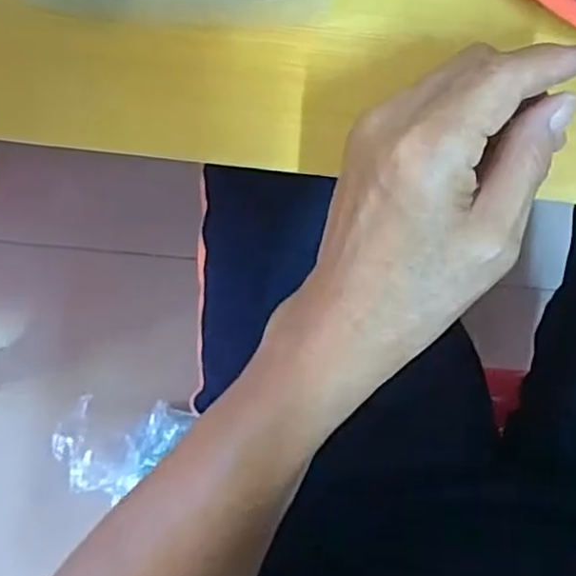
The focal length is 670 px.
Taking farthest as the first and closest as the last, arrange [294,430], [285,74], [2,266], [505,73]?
[2,266]
[285,74]
[294,430]
[505,73]

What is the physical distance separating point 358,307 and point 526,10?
150mm

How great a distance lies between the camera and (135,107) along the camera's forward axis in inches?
12.36

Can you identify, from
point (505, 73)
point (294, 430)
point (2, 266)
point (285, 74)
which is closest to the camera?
point (505, 73)

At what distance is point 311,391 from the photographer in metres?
0.252

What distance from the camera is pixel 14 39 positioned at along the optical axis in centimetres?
29.9

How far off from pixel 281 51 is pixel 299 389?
14.4 centimetres

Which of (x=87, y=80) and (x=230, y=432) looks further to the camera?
(x=87, y=80)

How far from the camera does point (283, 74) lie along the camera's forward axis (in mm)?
289

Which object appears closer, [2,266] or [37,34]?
[37,34]

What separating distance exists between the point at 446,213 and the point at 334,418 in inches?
3.61

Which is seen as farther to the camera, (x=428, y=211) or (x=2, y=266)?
(x=2, y=266)

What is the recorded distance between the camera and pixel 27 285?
89.1 cm

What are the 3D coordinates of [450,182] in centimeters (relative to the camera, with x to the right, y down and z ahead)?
(5.2, -3.4, 20.8)

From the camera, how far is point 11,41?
0.299m

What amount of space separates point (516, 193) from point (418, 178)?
0.043 meters

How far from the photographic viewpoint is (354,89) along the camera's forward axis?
28.3cm

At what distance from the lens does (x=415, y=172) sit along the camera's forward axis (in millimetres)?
207

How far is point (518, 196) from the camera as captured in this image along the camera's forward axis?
224 millimetres

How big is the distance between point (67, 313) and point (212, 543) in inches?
26.96

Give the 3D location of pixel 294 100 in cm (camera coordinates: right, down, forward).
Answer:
(0.3, -8.2, 28.8)

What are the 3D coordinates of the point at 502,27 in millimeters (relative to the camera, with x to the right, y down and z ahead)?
(92, -113, 267)
